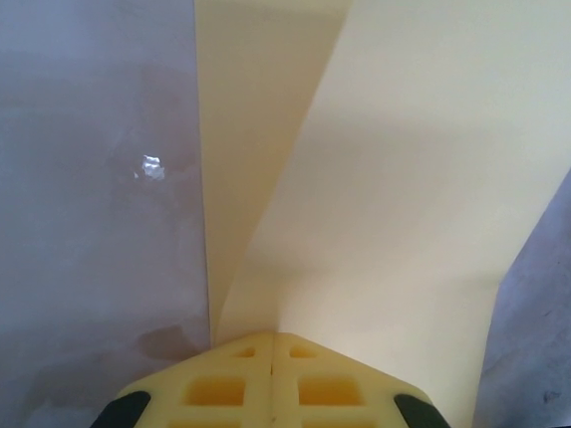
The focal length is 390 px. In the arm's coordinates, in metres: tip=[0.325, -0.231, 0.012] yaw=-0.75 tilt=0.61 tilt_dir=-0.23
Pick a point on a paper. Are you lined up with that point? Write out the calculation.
Paper: at (447, 125)
Where the gripper would land if lowered vertically: (271, 350)
Error right in the image ≈ 0.055 m
Error up in the image ≈ 0.054 m
Image right, in the arm's axes = (cos(yaw), sin(yaw)) = (cos(-0.75), sin(-0.75)) = (0.732, -0.682)
Image up, in the arm's axes = (-sin(yaw), cos(yaw)) = (0.682, 0.732)
Move = error right × image right + error up × image up = 0.055 × (0.732, -0.682) + 0.054 × (0.682, 0.732) = (0.077, 0.002) m
New position = tip + move = (0.325, -0.231) + (0.077, 0.002) = (0.402, -0.229) m
Distance to move = √(0.077² + 0.002²) = 0.077 m
Lined up (within 0.02 m)? 0.077 ≥ 0.02, so no
